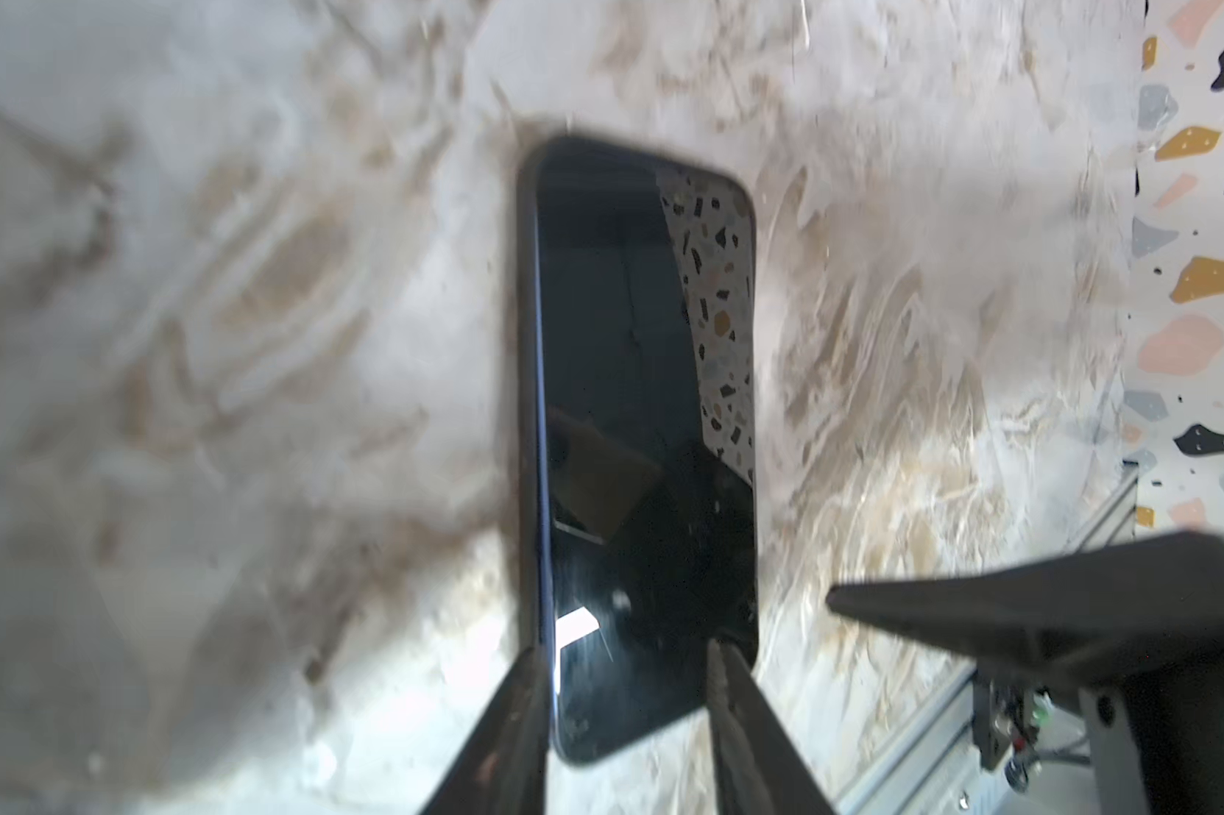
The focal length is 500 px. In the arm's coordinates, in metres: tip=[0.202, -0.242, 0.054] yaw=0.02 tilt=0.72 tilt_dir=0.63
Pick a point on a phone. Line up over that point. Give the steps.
Phone: pixel (634, 224)
Going straight down, the gripper lands at: (524, 590)
Offset right in the picture ≈ 0.033 m
Offset up in the picture ≈ 0.091 m
Picture right, in the arm's axes = (cos(yaw), sin(yaw)) = (cos(0.02), sin(0.02)) = (1.000, 0.020)
Picture up, in the arm's axes = (-sin(yaw), cos(yaw)) = (-0.020, 1.000)
Move = offset right × picture right + offset up × picture up = 0.033 × (1.000, 0.020) + 0.091 × (-0.020, 1.000) = (0.031, 0.092) m
New position = tip + move = (0.202, -0.242) + (0.031, 0.092) = (0.233, -0.150) m
Length of the move = √(0.031² + 0.092²) = 0.097 m
Lined up before moving (within 0.02 m)? 0.097 ≥ 0.02, so no
